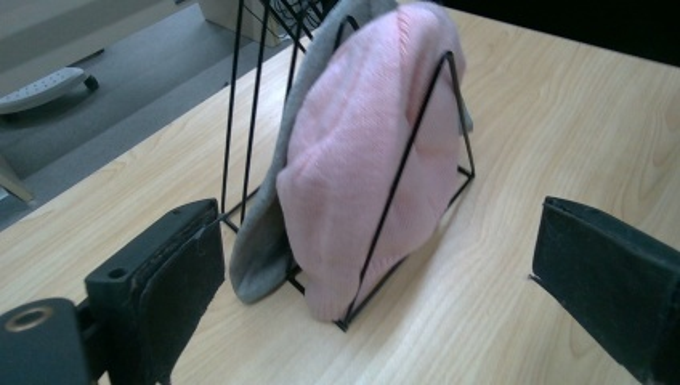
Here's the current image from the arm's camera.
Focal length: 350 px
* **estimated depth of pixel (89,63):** 1.701 m
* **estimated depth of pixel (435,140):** 0.215 m
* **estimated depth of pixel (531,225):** 0.302 m
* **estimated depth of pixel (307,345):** 0.259 m
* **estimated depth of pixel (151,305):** 0.062 m
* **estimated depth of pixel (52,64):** 1.063 m
